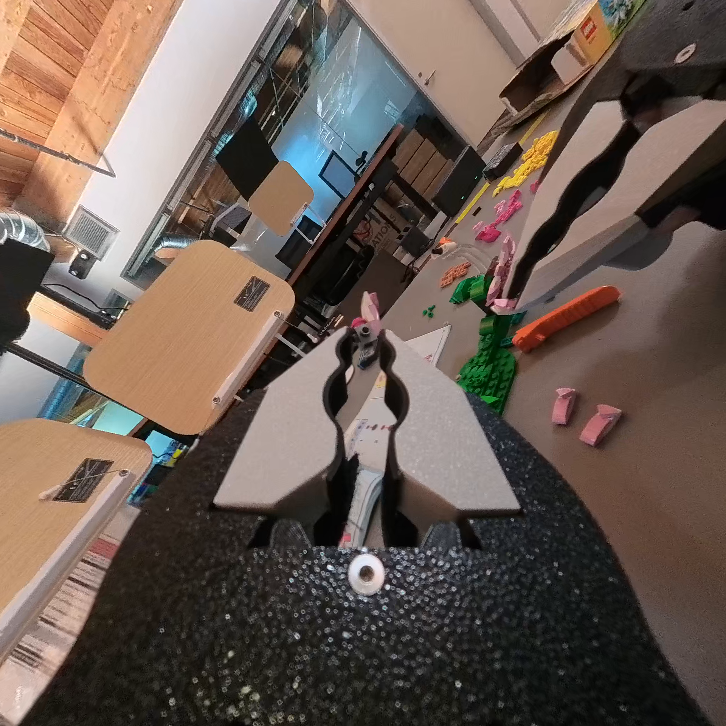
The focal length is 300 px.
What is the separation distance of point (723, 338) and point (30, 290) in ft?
3.260

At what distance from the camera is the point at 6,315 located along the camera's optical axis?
2.071 ft

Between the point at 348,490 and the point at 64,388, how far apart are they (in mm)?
5417

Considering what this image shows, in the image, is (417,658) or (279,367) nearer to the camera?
(417,658)

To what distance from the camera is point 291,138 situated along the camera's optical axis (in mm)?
3413

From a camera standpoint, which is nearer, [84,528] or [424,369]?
[424,369]

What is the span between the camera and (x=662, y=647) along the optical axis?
0.113 metres

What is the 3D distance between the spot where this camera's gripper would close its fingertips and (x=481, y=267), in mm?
306

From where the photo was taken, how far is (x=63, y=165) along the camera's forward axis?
3031 mm

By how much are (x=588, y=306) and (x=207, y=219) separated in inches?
200.38

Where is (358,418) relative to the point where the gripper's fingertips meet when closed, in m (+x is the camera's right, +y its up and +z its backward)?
(-0.006, -0.091, -0.265)

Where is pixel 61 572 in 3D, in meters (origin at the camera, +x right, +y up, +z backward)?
(-0.354, -0.246, -0.357)

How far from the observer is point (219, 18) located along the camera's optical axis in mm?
2926

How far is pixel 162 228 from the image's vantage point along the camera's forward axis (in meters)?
3.662

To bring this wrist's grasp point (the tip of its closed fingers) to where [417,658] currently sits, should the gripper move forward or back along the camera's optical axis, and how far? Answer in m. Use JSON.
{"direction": "back", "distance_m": 0.111}

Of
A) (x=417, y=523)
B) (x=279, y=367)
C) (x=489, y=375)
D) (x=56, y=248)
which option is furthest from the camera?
(x=56, y=248)

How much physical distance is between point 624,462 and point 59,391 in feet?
18.451

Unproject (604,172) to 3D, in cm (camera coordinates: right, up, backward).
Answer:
(12.2, 9.6, -15.4)

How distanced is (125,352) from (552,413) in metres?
0.625

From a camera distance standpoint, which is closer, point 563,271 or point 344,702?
point 344,702

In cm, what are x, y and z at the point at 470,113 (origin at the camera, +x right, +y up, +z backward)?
(126.1, 293.3, -358.3)

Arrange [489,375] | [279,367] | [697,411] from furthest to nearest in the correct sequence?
[279,367]
[489,375]
[697,411]

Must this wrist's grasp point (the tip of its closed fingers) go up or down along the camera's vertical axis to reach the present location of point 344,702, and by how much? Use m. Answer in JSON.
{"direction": "down", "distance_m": 0.057}

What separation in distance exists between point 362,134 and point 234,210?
106.19 inches

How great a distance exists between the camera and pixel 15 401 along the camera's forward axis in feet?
11.739

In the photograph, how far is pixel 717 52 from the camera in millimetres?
113

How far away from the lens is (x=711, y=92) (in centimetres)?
11.9
